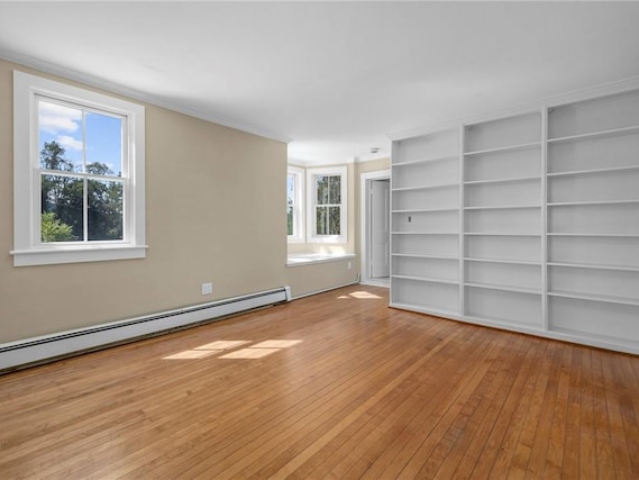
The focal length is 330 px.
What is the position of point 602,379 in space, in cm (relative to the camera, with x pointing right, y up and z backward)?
(227, -112, -273)

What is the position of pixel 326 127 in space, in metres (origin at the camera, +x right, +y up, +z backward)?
(0.09, 1.62, -4.82)

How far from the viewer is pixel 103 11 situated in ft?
7.16

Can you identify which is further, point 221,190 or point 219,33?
point 221,190

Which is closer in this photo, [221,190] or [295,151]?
[221,190]

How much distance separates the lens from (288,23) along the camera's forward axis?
7.64ft

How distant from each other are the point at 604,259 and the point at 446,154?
2123 mm

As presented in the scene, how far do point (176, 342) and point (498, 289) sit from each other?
379 cm

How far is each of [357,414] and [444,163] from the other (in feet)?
11.9

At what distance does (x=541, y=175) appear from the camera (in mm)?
3728

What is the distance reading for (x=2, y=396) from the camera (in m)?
2.33

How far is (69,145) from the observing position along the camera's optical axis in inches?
122

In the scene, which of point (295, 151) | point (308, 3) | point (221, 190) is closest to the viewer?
point (308, 3)

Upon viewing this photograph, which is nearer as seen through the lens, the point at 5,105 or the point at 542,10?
the point at 542,10

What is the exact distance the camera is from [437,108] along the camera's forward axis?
4.04 meters

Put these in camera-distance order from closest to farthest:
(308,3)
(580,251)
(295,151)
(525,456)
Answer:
(525,456), (308,3), (580,251), (295,151)

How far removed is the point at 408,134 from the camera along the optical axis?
15.9 ft

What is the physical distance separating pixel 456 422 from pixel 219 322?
3.04 meters

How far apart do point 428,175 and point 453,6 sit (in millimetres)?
2807

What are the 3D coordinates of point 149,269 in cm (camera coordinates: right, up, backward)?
(-188, -32, -366)

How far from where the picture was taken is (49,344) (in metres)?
2.89

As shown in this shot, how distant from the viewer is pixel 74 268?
10.2 feet

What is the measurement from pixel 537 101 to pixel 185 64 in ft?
12.0
